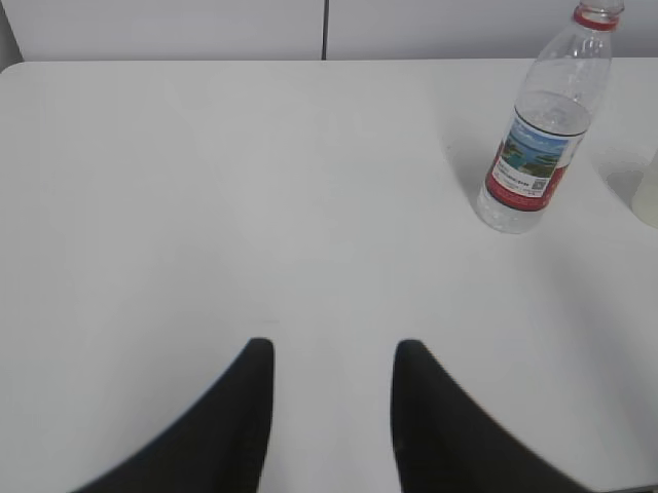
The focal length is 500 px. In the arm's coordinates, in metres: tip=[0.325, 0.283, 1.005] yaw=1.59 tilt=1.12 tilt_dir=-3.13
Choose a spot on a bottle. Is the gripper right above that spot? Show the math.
Bottle: at (541, 128)
Spot straight below the gripper: below the picture
Gap right in the picture ≈ 0.169 m
Gap up in the picture ≈ 0.283 m
Picture right, in the arm's axes = (cos(yaw), sin(yaw)) = (cos(1.59), sin(1.59)) = (-0.019, 1.000)
Picture up, in the arm's axes = (-sin(yaw), cos(yaw)) = (-1.000, -0.019)
Move = gap right · picture right + gap up · picture up = 0.169 · (-0.019, 1.000) + 0.283 · (-1.000, -0.019) = (-0.286, 0.164) m
New position = tip + move = (0.325, 0.283) + (-0.286, 0.164) = (0.039, 0.447) m
Distance to move = √((-0.286)² + 0.164²) = 0.330 m
Lined up (within 0.02 m)? 0.330 ≥ 0.02, so no
